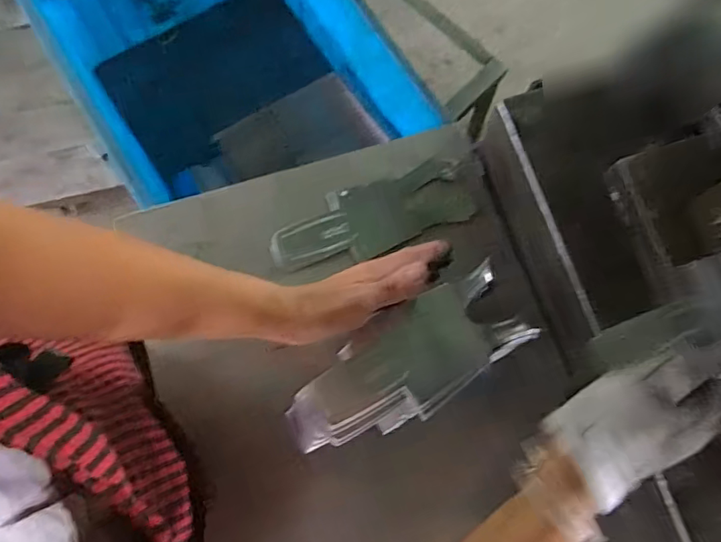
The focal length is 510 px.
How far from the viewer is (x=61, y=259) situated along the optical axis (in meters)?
0.306

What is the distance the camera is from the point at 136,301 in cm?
32.5

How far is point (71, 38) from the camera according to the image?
630mm

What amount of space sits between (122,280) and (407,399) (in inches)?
8.49

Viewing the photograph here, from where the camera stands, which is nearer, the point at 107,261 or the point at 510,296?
the point at 107,261

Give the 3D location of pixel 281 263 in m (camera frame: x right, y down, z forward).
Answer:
(-0.075, -0.007, 0.483)

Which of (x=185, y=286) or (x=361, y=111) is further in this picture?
(x=361, y=111)

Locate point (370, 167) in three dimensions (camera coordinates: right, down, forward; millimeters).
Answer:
(10, -102, 505)

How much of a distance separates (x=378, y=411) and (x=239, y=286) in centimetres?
14.0

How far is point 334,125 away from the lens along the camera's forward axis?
63.7cm

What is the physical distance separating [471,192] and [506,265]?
3.13 inches

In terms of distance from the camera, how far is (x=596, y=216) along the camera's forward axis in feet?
1.370

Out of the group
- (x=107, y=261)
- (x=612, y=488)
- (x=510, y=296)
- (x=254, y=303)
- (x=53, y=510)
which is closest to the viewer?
(x=53, y=510)

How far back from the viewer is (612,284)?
1.331 ft

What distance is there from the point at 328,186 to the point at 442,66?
0.975 m

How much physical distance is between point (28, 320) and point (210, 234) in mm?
202

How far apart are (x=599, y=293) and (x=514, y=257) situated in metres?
0.088

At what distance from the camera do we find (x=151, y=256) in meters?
0.332

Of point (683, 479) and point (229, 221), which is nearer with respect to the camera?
point (683, 479)

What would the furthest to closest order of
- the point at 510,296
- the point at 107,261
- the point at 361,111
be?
the point at 361,111 > the point at 510,296 > the point at 107,261

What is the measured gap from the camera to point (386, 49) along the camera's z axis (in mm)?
561

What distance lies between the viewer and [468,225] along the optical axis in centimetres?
49.2

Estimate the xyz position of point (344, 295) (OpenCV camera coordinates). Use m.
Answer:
(-0.011, 0.017, 0.351)
